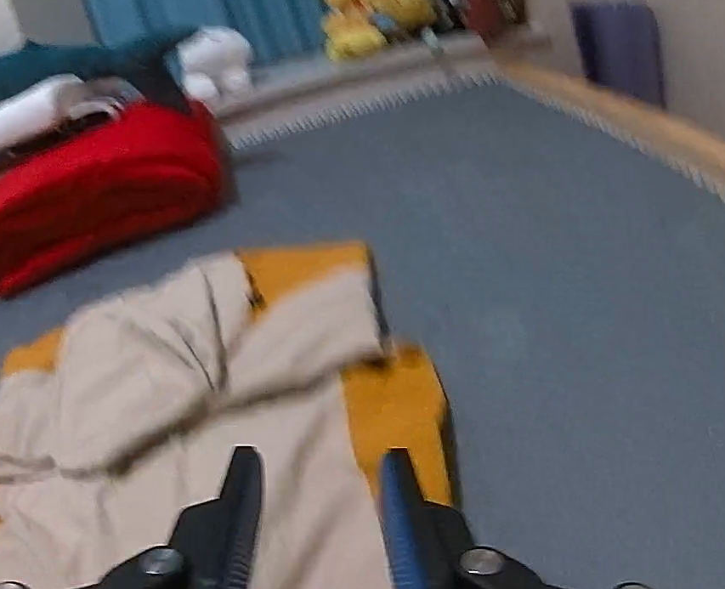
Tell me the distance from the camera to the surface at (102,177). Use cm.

The camera is 90.1 centimeters from the surface at (102,177).

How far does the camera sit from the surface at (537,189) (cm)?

Roughly 79.0 centimeters.

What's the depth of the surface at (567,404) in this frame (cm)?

42.9 centimeters from the camera.

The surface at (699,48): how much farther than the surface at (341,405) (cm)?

Around 51.4 centimeters deeper.

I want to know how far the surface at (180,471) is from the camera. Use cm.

Roughly 44.3 centimeters from the viewpoint.

